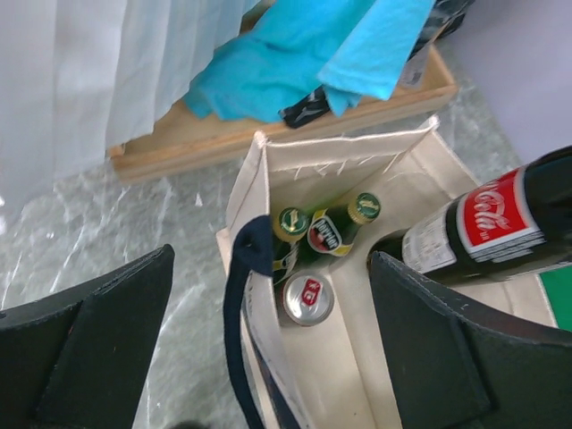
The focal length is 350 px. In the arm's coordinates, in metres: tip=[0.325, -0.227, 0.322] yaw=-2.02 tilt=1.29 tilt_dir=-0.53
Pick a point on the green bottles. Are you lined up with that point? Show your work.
Green bottles: at (326, 228)
Spot straight below the gripper: (209, 323)
Offset right in the image ~ 0.099 m
Offset up in the image ~ 0.087 m
Image right, in the arm's axes = (cos(yaw), sin(yaw)) = (cos(-2.02), sin(-2.02)) = (-0.434, -0.901)
Image up, in the arm's axes = (-sin(yaw), cos(yaw)) = (0.901, -0.434)
Move = offset right * image right + offset up * image up = 0.099 * (-0.434, -0.901) + 0.087 * (0.901, -0.434) = (0.035, -0.127) m
New position = tip + move = (0.325, -0.227) + (0.035, -0.127) = (0.360, -0.354) m
Distance to move = sqrt(0.035**2 + (-0.127)**2) = 0.132 m
Lined up (within 0.02 m)? 0.132 >= 0.02, so no
